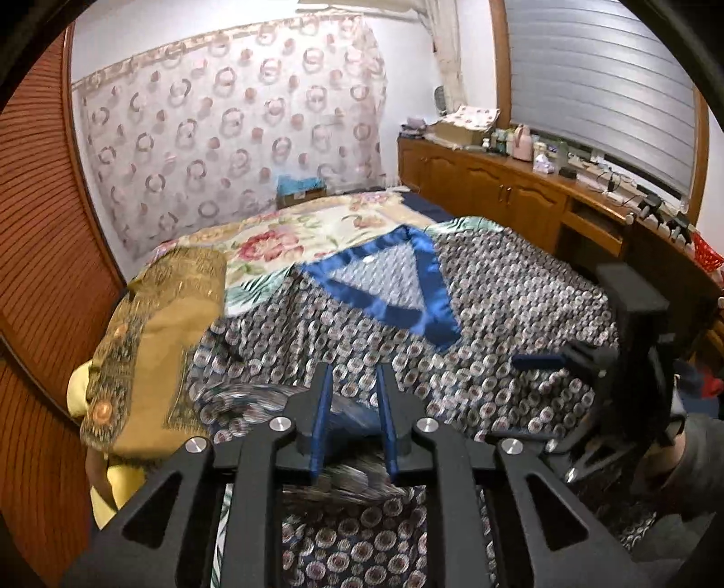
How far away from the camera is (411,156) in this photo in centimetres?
197.0

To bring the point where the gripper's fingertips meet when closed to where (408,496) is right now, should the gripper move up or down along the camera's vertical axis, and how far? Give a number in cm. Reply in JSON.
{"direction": "down", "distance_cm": 11.3}

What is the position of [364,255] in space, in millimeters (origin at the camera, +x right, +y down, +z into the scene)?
(16, -78, 442)

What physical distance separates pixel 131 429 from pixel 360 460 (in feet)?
0.75

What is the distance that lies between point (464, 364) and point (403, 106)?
233.2 cm

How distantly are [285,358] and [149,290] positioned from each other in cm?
23.2

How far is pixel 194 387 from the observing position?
0.21m

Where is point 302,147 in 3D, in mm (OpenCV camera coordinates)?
(-371, -1145, 1777)

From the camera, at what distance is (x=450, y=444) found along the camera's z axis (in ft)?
0.22

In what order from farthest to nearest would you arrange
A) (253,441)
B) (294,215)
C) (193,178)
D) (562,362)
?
(193,178) > (294,215) > (562,362) > (253,441)

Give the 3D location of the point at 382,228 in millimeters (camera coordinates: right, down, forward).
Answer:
(120, -320, 1137)

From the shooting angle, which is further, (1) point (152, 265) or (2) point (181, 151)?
(2) point (181, 151)

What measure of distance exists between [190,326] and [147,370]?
0.237ft

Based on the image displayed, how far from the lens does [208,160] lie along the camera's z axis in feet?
5.04

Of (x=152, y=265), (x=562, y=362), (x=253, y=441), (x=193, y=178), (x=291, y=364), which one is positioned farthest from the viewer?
(x=193, y=178)

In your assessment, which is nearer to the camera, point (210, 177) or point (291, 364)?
point (291, 364)

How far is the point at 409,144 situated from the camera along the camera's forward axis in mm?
1920

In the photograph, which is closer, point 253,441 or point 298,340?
point 253,441

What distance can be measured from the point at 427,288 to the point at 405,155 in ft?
6.78

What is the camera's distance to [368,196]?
1.46 m

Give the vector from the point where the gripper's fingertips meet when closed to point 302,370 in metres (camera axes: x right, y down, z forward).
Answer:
(-0.050, 0.030, 0.136)

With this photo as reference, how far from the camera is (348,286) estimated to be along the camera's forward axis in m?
0.38

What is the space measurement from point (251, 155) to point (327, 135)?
57.3cm

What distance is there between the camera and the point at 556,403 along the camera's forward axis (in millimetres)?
215

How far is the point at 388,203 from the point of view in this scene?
1372 mm

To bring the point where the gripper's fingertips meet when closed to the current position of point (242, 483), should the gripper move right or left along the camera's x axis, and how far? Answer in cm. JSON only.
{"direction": "left", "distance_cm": 2.6}

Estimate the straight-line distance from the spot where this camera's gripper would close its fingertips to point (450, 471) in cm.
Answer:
7.8
